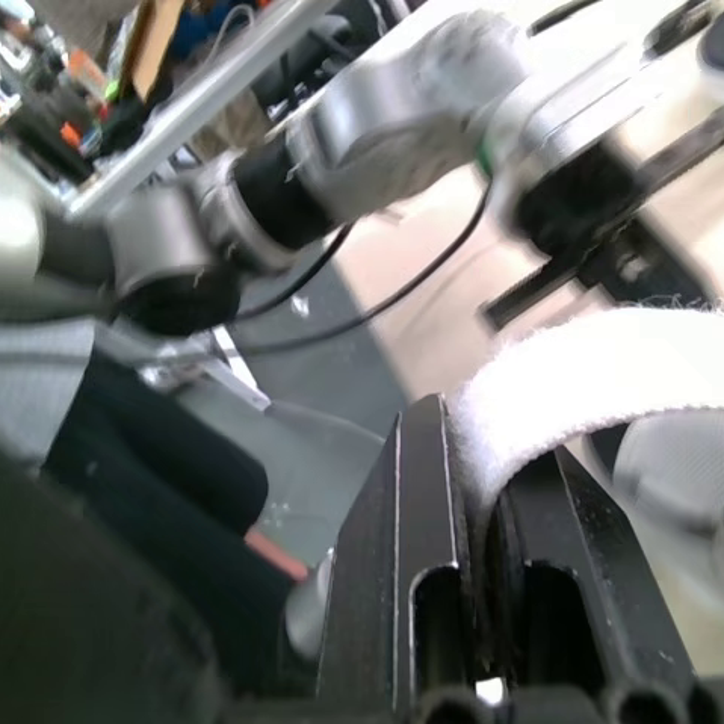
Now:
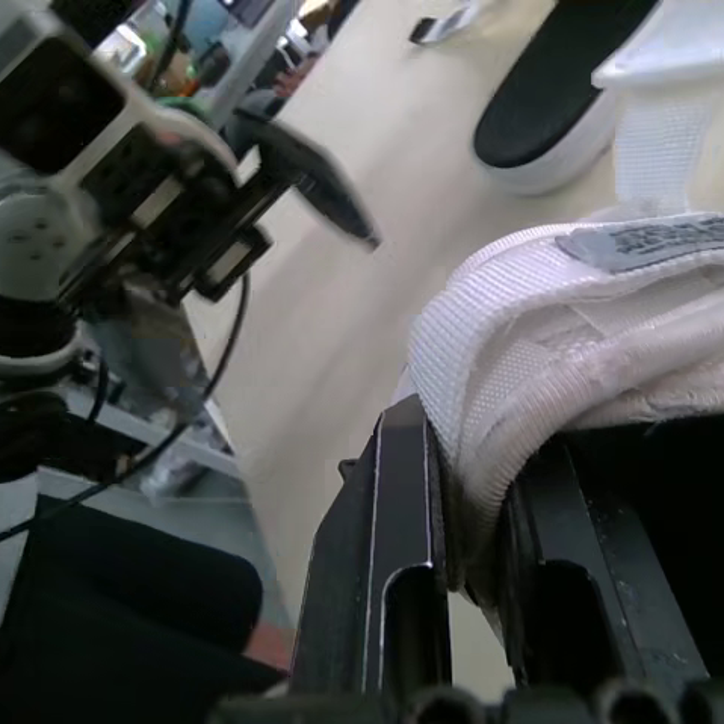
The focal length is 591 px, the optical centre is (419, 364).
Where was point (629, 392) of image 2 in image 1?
moved
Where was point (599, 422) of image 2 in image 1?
on the gripper
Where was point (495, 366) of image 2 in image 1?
moved
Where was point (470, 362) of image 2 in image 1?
moved
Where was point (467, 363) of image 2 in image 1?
moved
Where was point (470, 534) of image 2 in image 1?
on the gripper
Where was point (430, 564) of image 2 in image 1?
on the gripper
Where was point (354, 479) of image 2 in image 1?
on the gripper
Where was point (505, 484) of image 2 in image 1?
on the gripper
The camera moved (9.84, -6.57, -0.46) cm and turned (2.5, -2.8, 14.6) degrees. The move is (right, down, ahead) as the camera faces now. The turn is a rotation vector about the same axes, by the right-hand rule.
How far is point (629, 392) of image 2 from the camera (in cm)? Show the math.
In image 1: it moved, so can't triangulate
Estimated depth ~ 7.1 cm
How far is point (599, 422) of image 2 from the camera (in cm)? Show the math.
In image 1: it moves with the camera, so can't triangulate
Estimated depth ~ 7.0 cm
